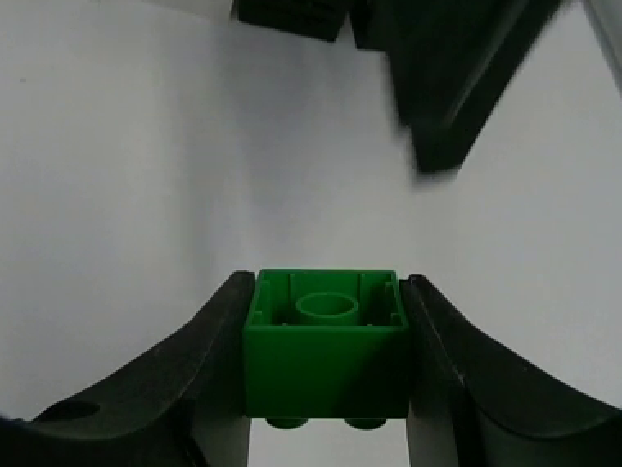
1. How much farther from the camera is the point at 555,76 than the point at 311,303?
[A] 67.5 centimeters [B] 24.9 centimeters [C] 41.0 centimeters [D] 111.3 centimeters
C
2. Camera-to-point at 151,169 range?
[A] 39.5 centimeters [B] 25.9 centimeters
A
3. How far does the camera sit from the point at 87,115?
[A] 179.3 centimeters [B] 379.8 centimeters [C] 84.6 centimeters [D] 40.0 centimeters
D
4. the depth at the point at 277,213?
[A] 69.9 centimeters [B] 120.2 centimeters [C] 23.7 centimeters [D] 40.7 centimeters
D
5. Could you estimate how far the point at 396,436 is from the camera?
[A] 36.5 centimeters [B] 21.4 centimeters
A
6. How far is it from the point at 396,436 over to the point at 87,115?
[A] 26.6 centimeters [B] 12.1 centimeters
A
